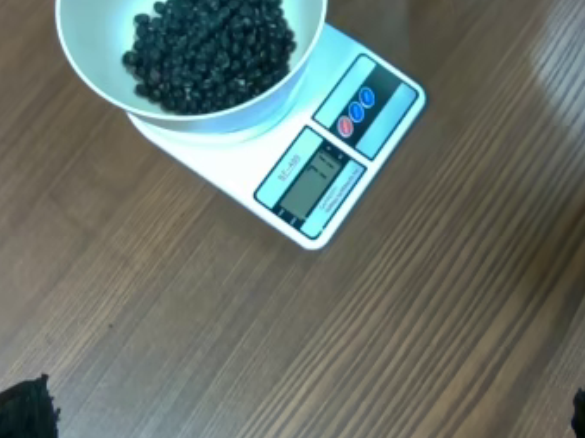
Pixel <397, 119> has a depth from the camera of 41.3 centimetres.
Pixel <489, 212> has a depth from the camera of 41.1 centimetres.
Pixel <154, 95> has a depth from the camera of 39.9 centimetres.
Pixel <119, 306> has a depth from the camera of 40.7 centimetres.
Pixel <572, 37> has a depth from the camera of 44.2 centimetres.
